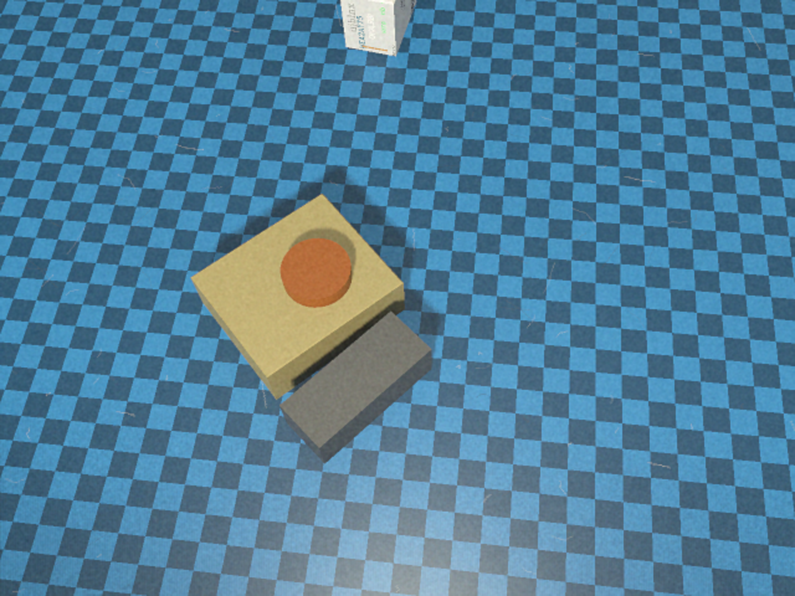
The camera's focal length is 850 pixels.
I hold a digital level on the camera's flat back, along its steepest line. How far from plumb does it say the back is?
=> about 62 degrees
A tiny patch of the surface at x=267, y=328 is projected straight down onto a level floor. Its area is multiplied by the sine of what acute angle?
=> about 90 degrees
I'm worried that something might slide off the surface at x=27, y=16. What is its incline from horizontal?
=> about 0 degrees
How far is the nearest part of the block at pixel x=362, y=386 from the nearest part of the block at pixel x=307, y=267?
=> about 0.2 in
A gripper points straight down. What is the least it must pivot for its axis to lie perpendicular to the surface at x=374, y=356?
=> about 0 degrees
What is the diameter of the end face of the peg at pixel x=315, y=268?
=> about 1.0 in
